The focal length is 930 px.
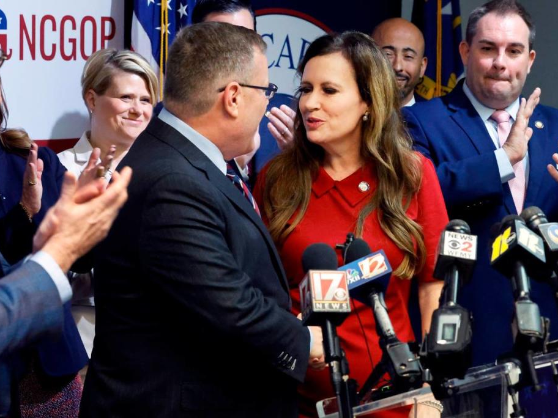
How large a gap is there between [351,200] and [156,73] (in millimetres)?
1797

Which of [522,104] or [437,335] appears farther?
[522,104]

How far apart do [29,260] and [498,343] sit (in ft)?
7.18

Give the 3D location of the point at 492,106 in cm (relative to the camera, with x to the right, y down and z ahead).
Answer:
(86, -41, 373)

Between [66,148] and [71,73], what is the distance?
36cm

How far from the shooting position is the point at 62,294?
73.9 inches

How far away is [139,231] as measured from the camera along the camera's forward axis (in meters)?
2.27

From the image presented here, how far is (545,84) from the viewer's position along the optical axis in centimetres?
620

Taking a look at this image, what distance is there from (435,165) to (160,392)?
5.54ft

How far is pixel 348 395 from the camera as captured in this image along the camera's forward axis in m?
1.99

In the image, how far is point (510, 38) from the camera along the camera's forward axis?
3.74m

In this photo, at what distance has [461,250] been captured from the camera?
80.6 inches

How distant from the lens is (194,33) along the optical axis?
250cm

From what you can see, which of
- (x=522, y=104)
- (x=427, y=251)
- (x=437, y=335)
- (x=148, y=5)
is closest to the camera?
(x=437, y=335)

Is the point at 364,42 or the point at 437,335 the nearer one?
the point at 437,335

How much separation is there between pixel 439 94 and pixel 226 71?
336 centimetres

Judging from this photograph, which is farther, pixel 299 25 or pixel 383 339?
pixel 299 25

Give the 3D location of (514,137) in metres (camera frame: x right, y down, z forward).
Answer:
(0.88, -0.27, 3.48)

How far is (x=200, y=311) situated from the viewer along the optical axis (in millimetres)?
2228

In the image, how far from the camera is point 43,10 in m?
4.27

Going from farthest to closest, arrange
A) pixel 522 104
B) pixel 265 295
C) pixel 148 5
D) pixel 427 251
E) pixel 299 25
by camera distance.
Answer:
pixel 299 25 > pixel 148 5 > pixel 522 104 > pixel 427 251 > pixel 265 295

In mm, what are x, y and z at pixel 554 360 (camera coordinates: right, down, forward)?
(651, 360, 2191)

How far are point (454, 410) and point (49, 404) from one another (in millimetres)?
1504
